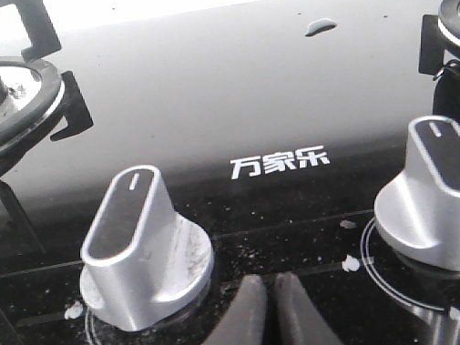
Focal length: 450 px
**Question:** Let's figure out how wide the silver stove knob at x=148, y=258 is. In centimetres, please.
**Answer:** 4.0cm.

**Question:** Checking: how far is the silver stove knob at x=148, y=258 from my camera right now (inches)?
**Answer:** 5.1in.

